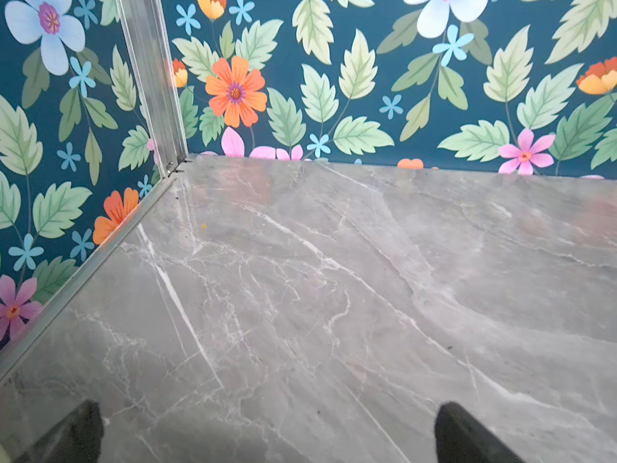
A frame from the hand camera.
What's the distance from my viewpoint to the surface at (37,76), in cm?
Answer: Close to 29.4 centimetres.
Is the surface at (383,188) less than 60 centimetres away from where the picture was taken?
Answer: yes
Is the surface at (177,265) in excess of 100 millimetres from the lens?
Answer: yes
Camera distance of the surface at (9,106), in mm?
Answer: Looks like 270 millimetres.
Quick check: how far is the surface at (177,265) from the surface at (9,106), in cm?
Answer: Approximately 19.7 centimetres.
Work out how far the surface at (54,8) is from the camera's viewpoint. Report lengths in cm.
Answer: About 30.3 centimetres from the camera.
